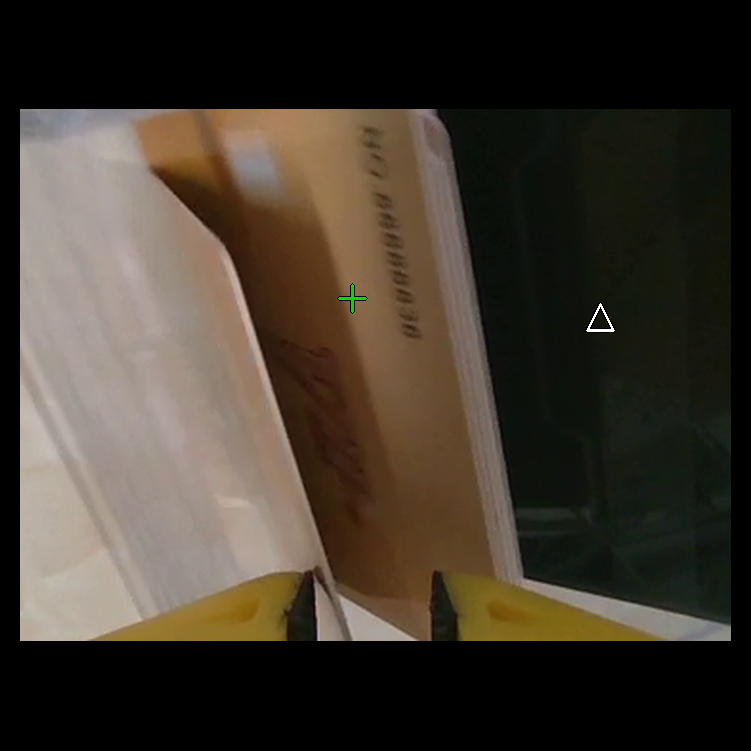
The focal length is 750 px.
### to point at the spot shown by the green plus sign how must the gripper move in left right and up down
Left 0.003 metres, up 0.036 metres

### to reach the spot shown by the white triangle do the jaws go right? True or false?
True

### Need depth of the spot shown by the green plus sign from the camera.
0.091 metres

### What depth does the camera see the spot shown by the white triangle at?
0.099 metres

